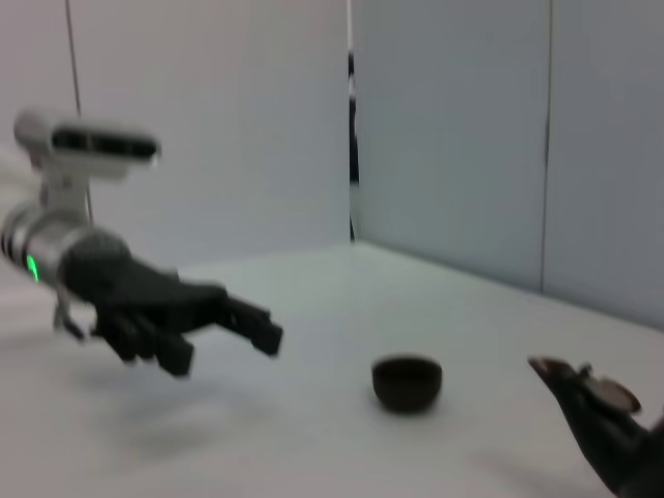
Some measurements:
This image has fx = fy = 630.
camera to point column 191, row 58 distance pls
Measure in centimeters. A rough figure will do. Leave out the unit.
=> 85
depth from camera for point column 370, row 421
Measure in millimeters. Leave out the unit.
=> 432
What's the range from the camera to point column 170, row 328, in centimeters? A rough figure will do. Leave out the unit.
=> 41
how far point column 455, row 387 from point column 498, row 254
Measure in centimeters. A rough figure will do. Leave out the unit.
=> 34
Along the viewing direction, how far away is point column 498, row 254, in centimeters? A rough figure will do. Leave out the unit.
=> 79
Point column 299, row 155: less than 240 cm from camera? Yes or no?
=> yes
